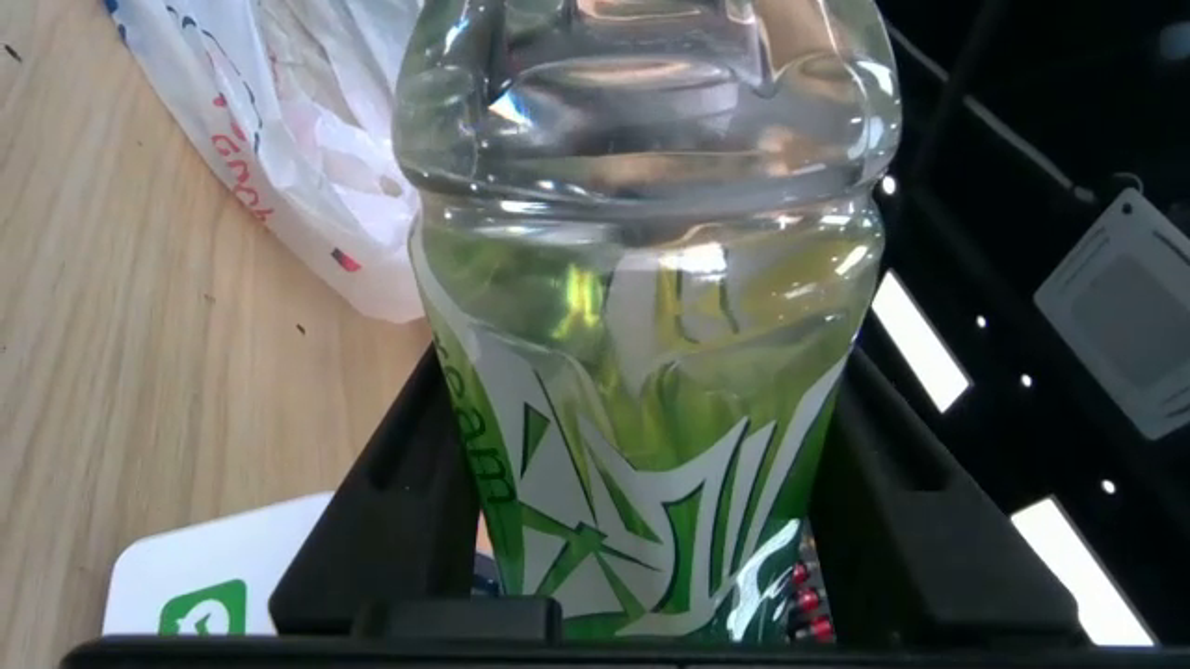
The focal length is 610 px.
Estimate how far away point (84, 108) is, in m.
0.19
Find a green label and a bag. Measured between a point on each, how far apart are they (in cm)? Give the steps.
Green label: pixel (205, 612), depth ≈ 12.8 cm
Bag: pixel (216, 45), depth ≈ 22.1 cm
Difference across the image ≈ 17.3 cm
Depth difference = 22.1 - 12.8 = 9.3 cm
Distance = √(difference across the image² + depth difference²) = √(17.3² + 9.3²) = 19.6 cm
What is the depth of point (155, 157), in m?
0.21
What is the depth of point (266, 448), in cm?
22.1
